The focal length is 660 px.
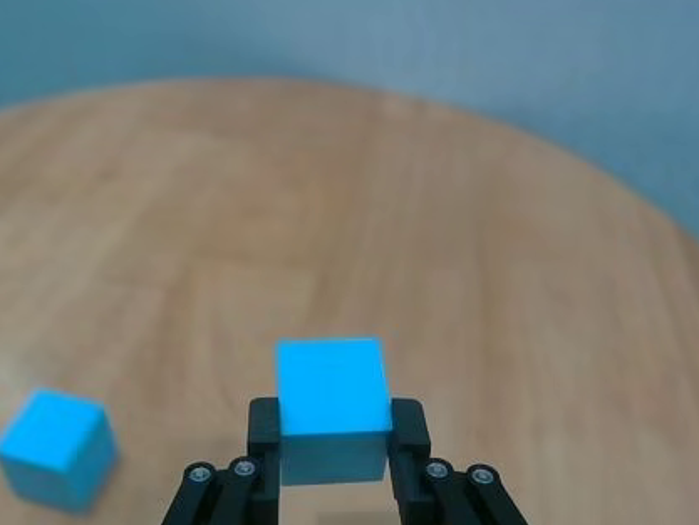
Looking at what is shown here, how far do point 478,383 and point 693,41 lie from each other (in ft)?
0.934

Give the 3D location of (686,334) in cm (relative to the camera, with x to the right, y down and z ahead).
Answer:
(16.4, 3.5, 33.8)

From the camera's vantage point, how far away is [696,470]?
0.912 feet

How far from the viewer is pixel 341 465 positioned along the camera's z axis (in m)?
0.170

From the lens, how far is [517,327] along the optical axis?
338 mm

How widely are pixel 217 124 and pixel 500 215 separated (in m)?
0.221

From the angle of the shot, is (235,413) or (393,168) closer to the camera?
(235,413)

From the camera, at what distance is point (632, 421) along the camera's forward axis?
29.5 centimetres

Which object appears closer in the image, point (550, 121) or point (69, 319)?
point (69, 319)

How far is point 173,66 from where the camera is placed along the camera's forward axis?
2.059 feet

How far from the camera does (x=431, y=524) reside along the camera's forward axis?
14.2 centimetres

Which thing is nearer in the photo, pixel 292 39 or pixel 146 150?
pixel 146 150

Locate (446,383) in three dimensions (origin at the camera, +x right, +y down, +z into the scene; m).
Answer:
(0.044, 0.055, 0.307)

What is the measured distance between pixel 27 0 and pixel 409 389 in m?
0.604

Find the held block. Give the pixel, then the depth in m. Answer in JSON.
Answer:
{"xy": [334, 410], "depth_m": 0.162}

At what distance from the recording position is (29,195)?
0.412 meters

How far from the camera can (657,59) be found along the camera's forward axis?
1.482 feet

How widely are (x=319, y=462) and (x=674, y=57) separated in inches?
15.76
